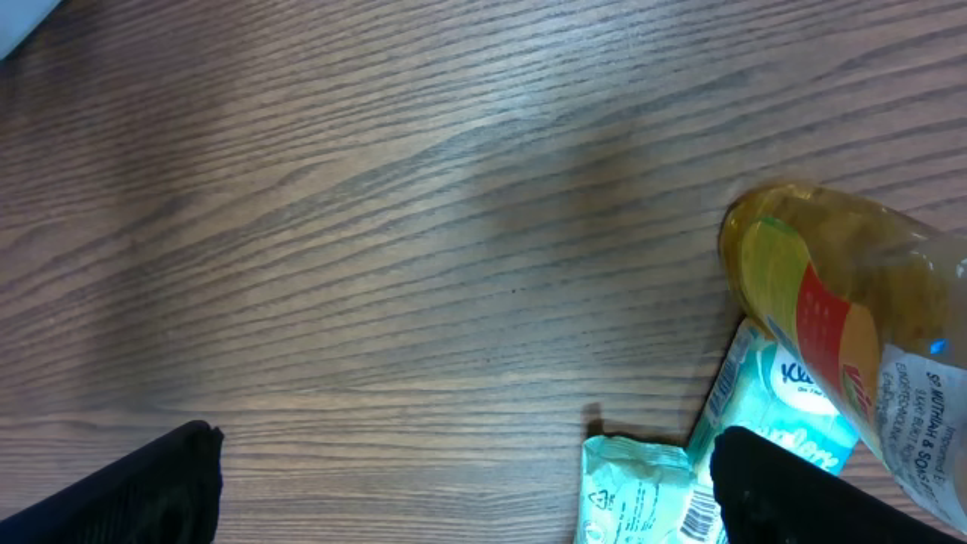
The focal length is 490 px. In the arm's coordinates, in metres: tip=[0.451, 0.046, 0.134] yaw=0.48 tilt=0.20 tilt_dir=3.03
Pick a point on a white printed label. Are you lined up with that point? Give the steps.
White printed label: at (922, 407)
Where the gripper would land: (532, 254)
Gap right in the image: about 0.081 m
Gap up in the image: about 0.012 m (measured parallel to the ground, though from here the point appears below the landing spot)
Image right, in the arm's axes = (cos(yaw), sin(yaw)) = (cos(0.48), sin(0.48)) = (0.887, 0.462)
Image up, in the arm's axes = (-sin(yaw), cos(yaw)) = (-0.462, 0.887)
Move = gap right * image right + gap up * image up = 0.081 * (0.887, 0.462) + 0.012 * (-0.462, 0.887) = (0.066, 0.048) m
Goal = tip + move = (0.451, 0.046) + (0.066, 0.048) = (0.517, 0.094) m
Distance to move = sqrt(0.066^2 + 0.048^2) = 0.082 m
Lined up (within 0.02 m)? 0.082 >= 0.02, so no
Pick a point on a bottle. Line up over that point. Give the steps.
Bottle: at (848, 274)
Where the gripper would land: (532, 254)
Gap right in the image: about 0.081 m
Gap up in the image: about 0.026 m (measured parallel to the ground, though from here the point appears below the landing spot)
Image right, in the arm's axes = (cos(yaw), sin(yaw)) = (cos(0.48), sin(0.48)) = (0.887, 0.462)
Image up, in the arm's axes = (-sin(yaw), cos(yaw)) = (-0.462, 0.887)
Move = gap right * image right + gap up * image up = 0.081 * (0.887, 0.462) + 0.026 * (-0.462, 0.887) = (0.060, 0.060) m
Goal = tip + move = (0.451, 0.046) + (0.060, 0.060) = (0.511, 0.106) m
Distance to move = sqrt(0.060^2 + 0.060^2) = 0.085 m
Lined up already (within 0.02 m)? 0.085 >= 0.02, so no
